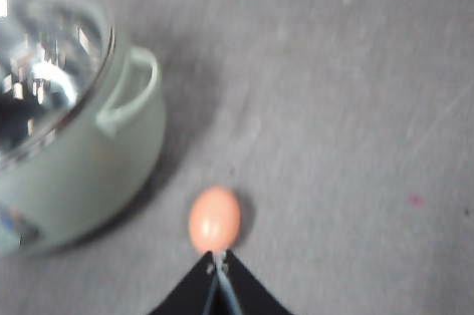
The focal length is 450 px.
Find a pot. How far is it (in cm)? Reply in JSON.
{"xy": [21, 116], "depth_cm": 49.3}
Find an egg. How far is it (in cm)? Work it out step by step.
Pixel: (213, 218)
Endpoints: (189, 219), (241, 219)
Size in pixels = 241 - 189 = 52 px
Physical size: about 4.3 cm
Distance from the camera = focal length * physical size / size in pixels = 450 * 4.3 / 52 = 37.2 cm
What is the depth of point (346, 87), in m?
0.444
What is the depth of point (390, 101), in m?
0.423
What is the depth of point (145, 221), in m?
0.423
